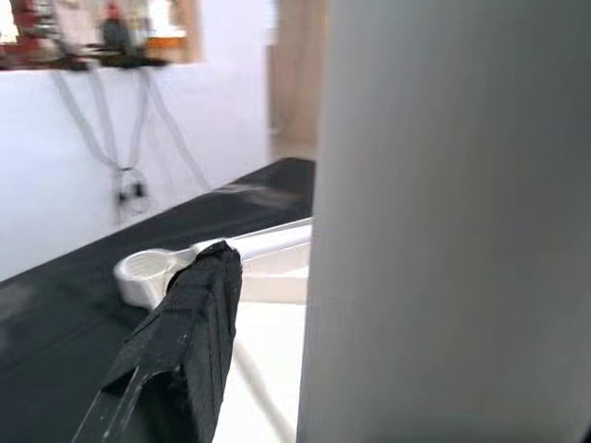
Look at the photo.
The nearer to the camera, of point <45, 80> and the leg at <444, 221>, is the leg at <444, 221>.
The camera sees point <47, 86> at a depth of 28.8 inches.
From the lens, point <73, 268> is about 17.5 inches away.
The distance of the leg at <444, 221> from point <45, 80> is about 35.1 inches.
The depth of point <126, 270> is 17.0 inches.
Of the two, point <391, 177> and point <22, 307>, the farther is point <22, 307>.
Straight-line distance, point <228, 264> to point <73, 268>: 17.0 inches.
